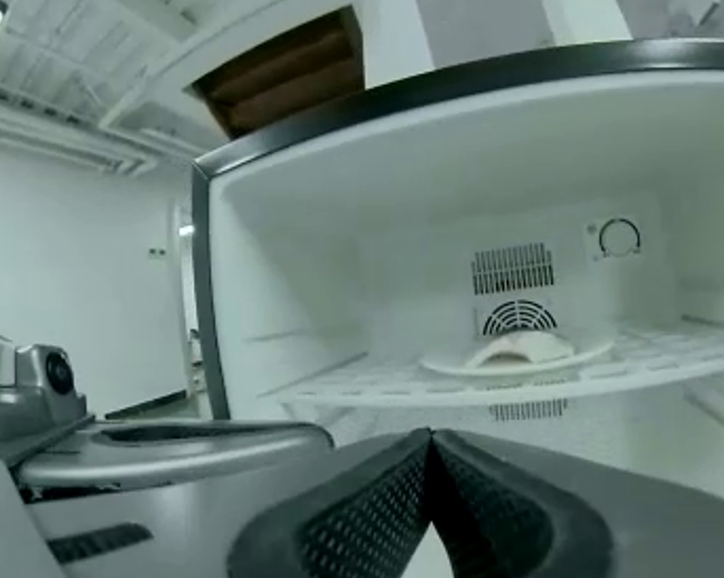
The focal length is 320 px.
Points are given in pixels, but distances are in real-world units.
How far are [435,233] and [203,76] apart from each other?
285.6 centimetres

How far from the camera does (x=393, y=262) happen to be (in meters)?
0.412

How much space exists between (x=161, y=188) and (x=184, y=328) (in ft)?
5.521

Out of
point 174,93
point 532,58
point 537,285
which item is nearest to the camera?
point 532,58

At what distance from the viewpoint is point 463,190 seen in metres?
0.286

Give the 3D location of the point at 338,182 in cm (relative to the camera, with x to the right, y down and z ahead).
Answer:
(-2.1, -8.9, 26.3)

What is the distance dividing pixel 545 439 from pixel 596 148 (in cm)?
33.9

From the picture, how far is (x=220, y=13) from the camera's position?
5.494 feet

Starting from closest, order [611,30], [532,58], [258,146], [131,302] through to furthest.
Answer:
[532,58]
[258,146]
[611,30]
[131,302]

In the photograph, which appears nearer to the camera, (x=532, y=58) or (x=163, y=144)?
(x=532, y=58)

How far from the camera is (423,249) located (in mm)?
395

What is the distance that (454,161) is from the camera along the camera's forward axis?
0.763 ft

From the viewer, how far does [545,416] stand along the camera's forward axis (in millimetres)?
335

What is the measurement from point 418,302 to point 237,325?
0.226 meters

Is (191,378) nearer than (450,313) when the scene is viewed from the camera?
No

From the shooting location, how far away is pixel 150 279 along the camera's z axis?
3.443 meters

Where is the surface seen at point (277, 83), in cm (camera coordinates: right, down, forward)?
(-74.7, -166.1, 235.7)

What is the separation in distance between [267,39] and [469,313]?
237.3cm

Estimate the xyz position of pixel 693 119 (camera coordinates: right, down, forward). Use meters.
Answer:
(0.228, -0.123, 0.133)

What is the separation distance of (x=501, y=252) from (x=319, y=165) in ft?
0.787

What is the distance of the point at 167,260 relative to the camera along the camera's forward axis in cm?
365.1

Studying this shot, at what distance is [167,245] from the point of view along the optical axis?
3.664 metres

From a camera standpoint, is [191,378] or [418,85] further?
[191,378]
